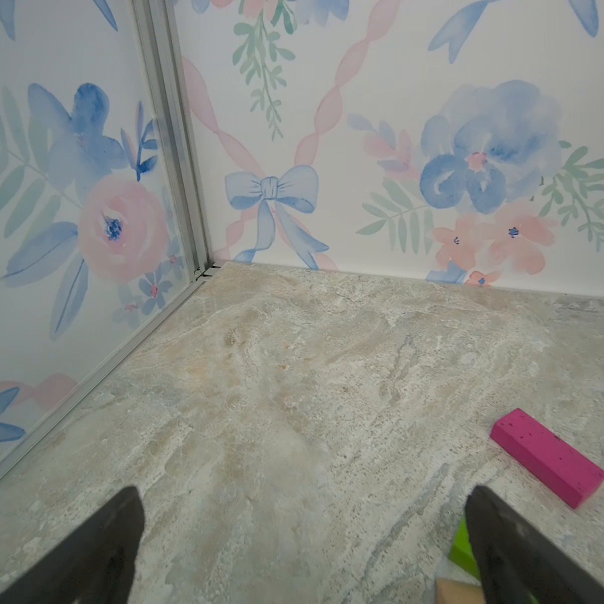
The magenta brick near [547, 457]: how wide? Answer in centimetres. 3.1 centimetres
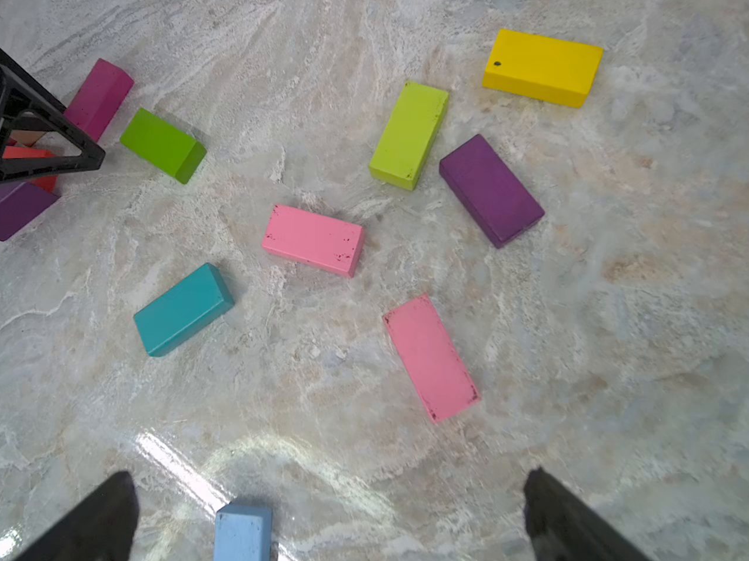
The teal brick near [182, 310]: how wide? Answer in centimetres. 3.2 centimetres
